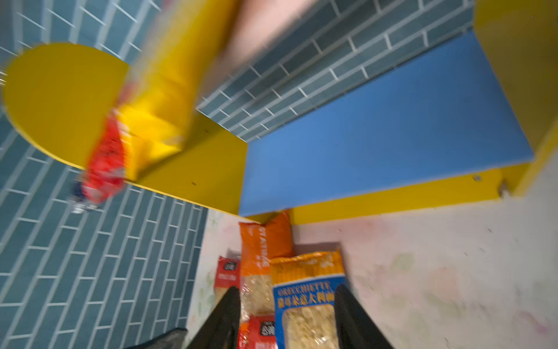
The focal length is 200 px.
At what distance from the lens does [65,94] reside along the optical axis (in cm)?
29.1

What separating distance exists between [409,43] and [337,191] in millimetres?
348

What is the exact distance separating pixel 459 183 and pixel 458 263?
0.126 m

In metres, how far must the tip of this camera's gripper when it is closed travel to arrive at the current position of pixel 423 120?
0.320

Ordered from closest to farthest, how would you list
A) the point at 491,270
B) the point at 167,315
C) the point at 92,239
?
the point at 491,270, the point at 92,239, the point at 167,315

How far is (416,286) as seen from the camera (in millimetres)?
348

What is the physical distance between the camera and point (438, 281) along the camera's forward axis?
1.092ft

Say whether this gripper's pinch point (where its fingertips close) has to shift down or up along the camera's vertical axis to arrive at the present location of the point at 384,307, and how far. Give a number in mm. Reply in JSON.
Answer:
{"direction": "down", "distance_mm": 168}

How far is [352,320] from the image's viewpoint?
6.4cm

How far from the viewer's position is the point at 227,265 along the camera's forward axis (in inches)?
24.00

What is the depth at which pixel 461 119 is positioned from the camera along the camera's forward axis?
26.4 cm

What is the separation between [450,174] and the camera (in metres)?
0.256

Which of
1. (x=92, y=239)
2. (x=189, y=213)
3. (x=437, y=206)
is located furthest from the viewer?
(x=189, y=213)

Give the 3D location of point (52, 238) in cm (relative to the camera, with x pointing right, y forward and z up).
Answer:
(-64.6, 54.9, -14.7)

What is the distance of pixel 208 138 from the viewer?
1.546 feet

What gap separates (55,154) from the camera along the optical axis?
272 mm

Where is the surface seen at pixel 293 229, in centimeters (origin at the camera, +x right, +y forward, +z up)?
(2.7, 54.8, -12.4)

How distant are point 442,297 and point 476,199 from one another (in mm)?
162

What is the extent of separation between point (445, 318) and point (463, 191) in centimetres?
19.9

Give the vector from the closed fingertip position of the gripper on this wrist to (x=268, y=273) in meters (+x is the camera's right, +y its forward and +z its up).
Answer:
(-0.037, 0.393, -0.161)

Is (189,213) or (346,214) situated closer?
(346,214)

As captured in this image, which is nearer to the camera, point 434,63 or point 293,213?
point 434,63

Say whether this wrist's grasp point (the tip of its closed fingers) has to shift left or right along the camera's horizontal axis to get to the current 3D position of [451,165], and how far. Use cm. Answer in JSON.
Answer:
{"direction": "right", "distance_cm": 21.9}

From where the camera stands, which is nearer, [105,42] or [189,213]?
[105,42]

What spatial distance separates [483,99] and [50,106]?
1.930ft

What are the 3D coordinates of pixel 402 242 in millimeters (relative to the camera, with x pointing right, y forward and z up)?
(231, 382, -110)
